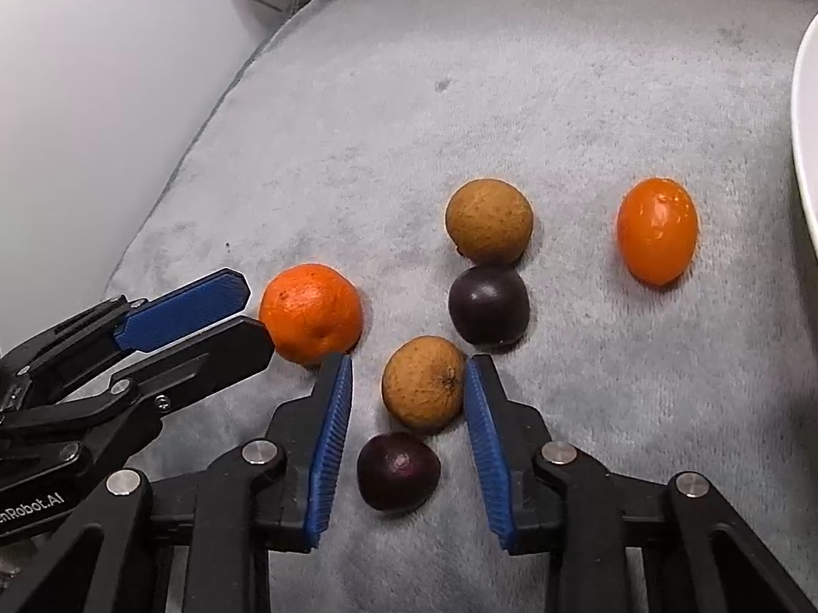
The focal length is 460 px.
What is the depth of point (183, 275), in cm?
24.5
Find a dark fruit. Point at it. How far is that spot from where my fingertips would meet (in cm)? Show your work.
Where the fingertips would meet: at (406, 376), depth ~ 12.9 cm
Dark fruit: at (487, 296), depth ~ 12.2 cm
Ahead = object depth - fingertip depth = 12.2 - 12.9 = -0.7 cm
Right of the fingertips ~ 2.2 cm
Down from the fingertips ~ -2.4 cm
Straight-line distance = sqrt(ahead**2 + right**2 + down**2) = sqrt((-0.7)**2 + 2.2**2 + (-2.4)**2) = 3.3 cm
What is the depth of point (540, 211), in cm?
14.5
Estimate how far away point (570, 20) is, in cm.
17.7
